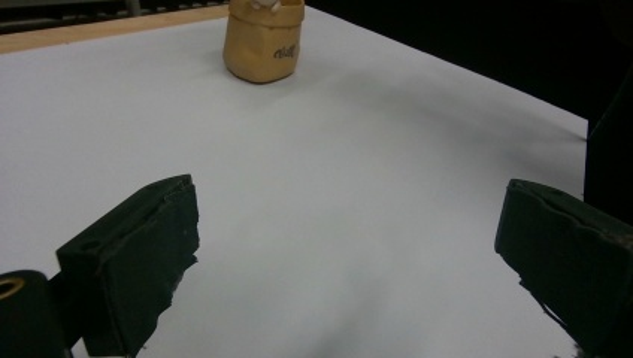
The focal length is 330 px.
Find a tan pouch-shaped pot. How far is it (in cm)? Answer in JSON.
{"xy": [262, 30], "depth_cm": 31.3}
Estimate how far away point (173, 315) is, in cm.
15.9
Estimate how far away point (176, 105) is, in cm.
29.3
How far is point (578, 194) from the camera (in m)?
0.305
